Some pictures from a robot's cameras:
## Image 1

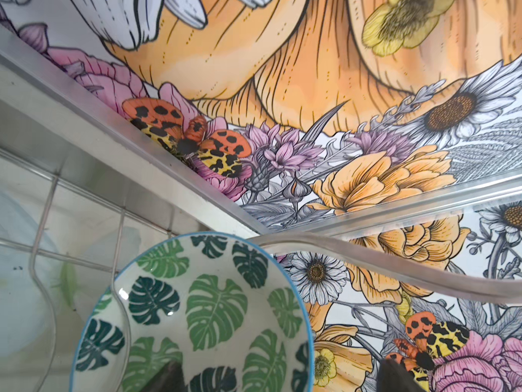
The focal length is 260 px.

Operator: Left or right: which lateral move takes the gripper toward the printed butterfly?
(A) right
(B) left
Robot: B
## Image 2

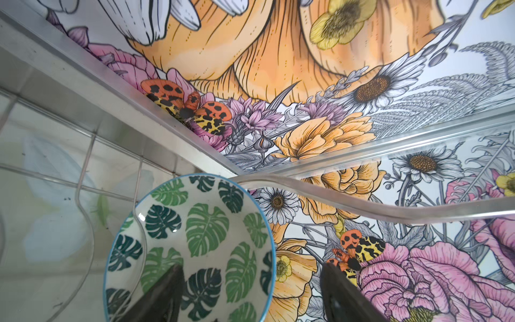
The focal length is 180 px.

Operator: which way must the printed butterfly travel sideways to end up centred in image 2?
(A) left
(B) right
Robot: B
